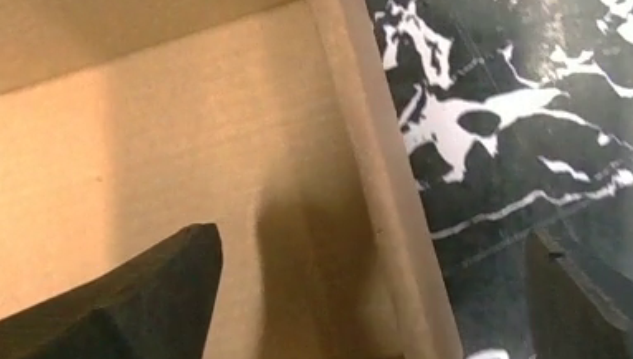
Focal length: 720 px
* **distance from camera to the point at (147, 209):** 18.5 centimeters
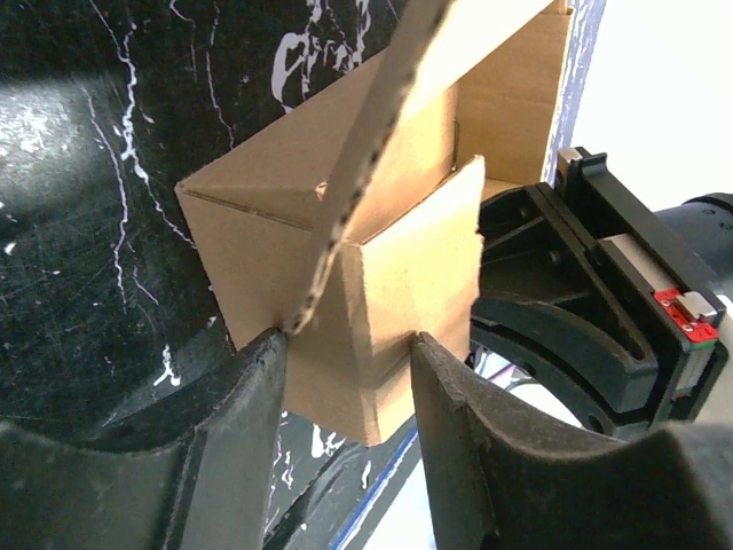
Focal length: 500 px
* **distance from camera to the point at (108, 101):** 10.5 centimeters
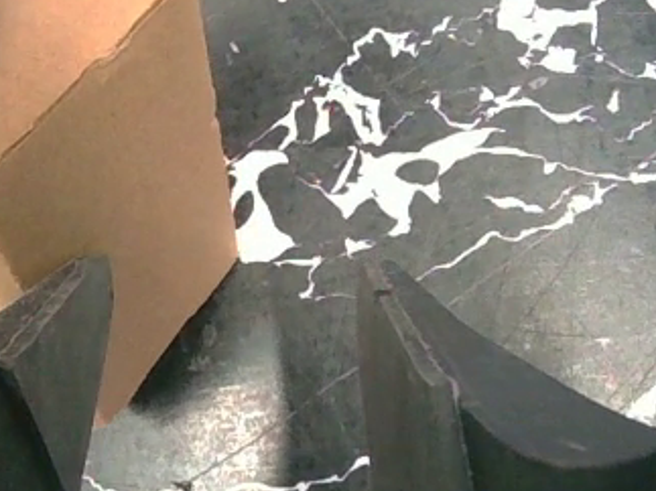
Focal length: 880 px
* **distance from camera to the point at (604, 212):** 19.6 centimeters
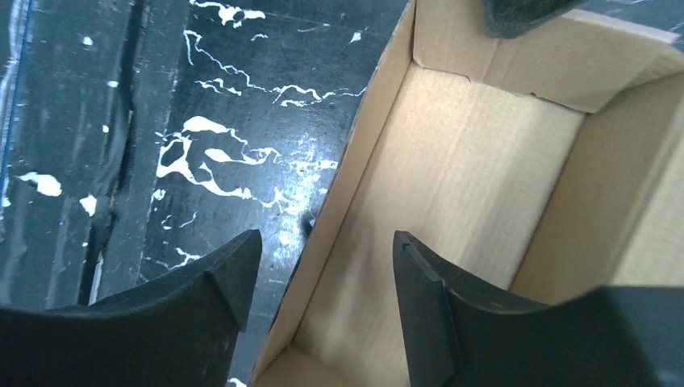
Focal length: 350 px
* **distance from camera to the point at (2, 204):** 21.6 centimeters
